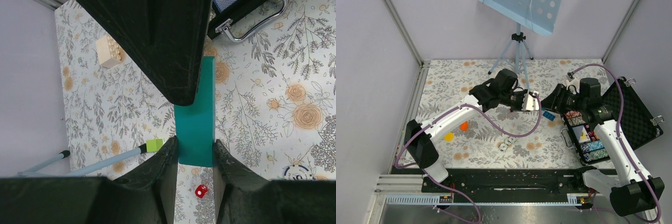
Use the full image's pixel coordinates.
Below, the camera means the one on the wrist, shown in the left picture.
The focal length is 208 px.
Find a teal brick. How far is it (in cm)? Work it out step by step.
Location: (195, 130)
Opposite edges: (174, 111), (214, 111)
Size in the image = 214 − 174 = 40 px
Real size ≈ 2.5 cm
Depth = focal length × real size / size in the image = 208 × 2.5 / 40 = 13.0 cm
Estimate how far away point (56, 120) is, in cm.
57.1
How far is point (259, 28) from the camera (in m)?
0.361
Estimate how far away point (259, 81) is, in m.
0.359
